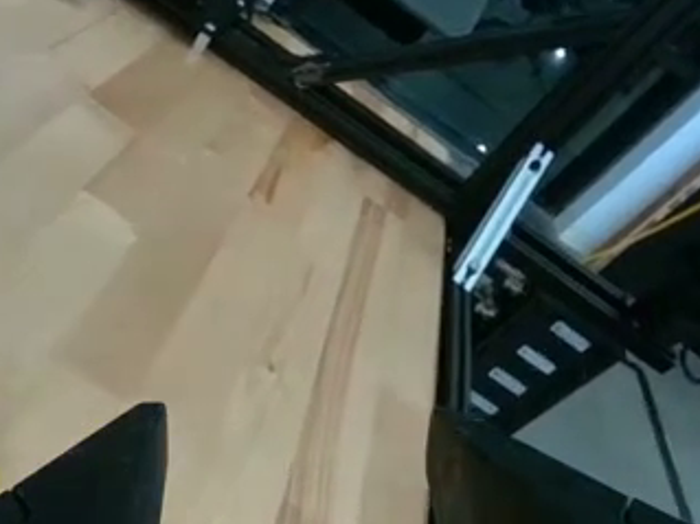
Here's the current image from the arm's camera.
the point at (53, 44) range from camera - 53.4 centimeters.
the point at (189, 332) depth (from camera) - 41.2 centimeters.
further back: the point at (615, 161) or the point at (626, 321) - The point at (615, 161).
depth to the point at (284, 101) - 72.1 centimeters.
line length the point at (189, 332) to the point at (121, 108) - 21.4 centimeters.
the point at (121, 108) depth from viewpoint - 53.1 centimeters.
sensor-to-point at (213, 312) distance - 43.7 centimeters.
